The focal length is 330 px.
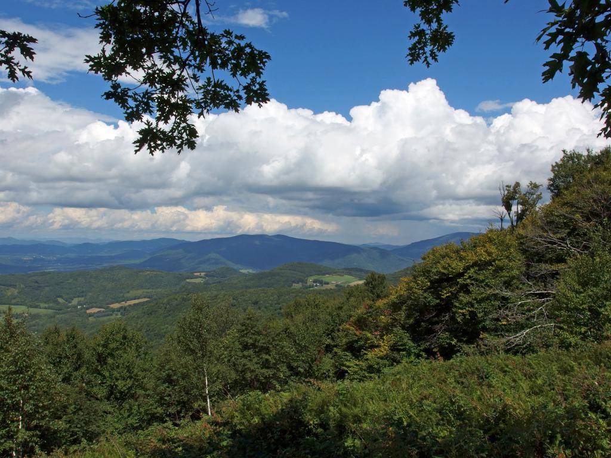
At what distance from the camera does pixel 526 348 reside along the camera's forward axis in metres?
14.6

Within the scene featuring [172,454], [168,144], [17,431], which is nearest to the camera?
[168,144]

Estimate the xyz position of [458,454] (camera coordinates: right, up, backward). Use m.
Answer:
(2.19, -3.22, -4.76)

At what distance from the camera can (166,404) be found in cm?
3020

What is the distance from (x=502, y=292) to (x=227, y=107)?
62.7 ft

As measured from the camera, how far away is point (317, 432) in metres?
6.90

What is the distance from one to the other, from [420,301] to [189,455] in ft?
72.1

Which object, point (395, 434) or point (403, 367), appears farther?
point (403, 367)

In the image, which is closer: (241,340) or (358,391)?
(358,391)

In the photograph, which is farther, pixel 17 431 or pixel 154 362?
pixel 154 362

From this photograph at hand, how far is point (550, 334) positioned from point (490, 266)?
33.2 ft

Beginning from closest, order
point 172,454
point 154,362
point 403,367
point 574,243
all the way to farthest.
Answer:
point 172,454 < point 403,367 < point 574,243 < point 154,362

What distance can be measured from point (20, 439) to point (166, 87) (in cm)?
1906

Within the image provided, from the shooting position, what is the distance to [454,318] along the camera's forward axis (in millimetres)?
23312

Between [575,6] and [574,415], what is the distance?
19.1 ft

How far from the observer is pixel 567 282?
1390 cm

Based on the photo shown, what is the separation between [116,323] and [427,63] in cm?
4732

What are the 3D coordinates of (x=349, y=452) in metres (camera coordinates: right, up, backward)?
(0.73, -3.71, -5.52)

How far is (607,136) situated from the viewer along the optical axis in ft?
9.45

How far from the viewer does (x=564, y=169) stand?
35625mm

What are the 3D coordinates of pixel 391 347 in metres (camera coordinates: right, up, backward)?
(6.07, -8.40, -23.62)

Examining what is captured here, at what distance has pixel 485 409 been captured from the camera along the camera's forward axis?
6.14m

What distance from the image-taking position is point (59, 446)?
758 inches
